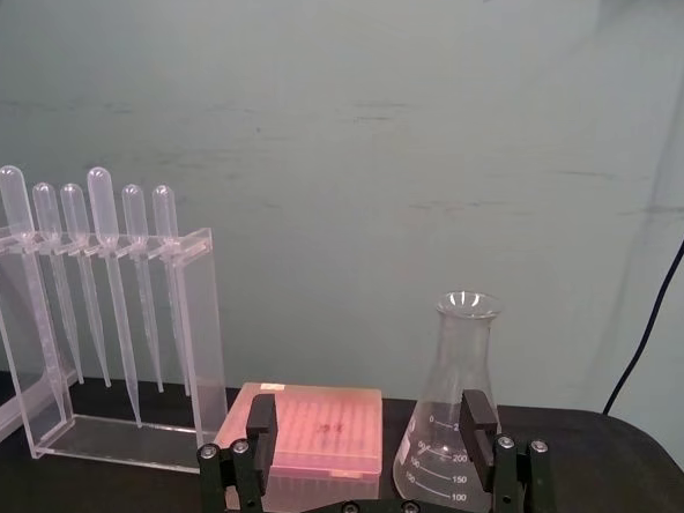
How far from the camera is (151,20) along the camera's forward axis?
0.64 metres

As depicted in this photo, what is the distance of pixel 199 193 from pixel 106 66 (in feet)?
0.74

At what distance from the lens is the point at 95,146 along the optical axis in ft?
2.33

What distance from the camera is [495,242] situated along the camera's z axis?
2.280 feet

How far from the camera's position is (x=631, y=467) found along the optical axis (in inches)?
13.99

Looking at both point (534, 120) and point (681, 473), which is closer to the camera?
point (681, 473)

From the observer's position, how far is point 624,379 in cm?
64.8

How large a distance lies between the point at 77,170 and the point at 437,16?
0.59 metres

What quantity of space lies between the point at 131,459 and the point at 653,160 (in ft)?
2.39

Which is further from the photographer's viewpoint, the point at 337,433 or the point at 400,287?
the point at 400,287

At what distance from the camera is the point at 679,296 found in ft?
2.29

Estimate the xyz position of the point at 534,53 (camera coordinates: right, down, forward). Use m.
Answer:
(0.255, -0.269, 0.608)

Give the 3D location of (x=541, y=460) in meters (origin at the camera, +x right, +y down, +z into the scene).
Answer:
(0.057, 0.058, 0.129)

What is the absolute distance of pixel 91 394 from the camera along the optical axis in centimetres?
44.1

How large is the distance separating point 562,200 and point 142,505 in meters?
0.64

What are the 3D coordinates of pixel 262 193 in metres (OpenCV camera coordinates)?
(-0.122, -0.096, 0.700)

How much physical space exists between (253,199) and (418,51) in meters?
0.32

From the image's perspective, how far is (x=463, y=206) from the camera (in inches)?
26.84

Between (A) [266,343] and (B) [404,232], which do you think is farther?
(A) [266,343]

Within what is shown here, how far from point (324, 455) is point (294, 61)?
0.53 m

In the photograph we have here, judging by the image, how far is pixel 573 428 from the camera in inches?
15.77

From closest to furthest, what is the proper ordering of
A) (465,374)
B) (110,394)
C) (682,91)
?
(465,374) → (110,394) → (682,91)

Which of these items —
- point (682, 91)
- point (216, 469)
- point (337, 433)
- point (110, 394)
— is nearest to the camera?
point (216, 469)
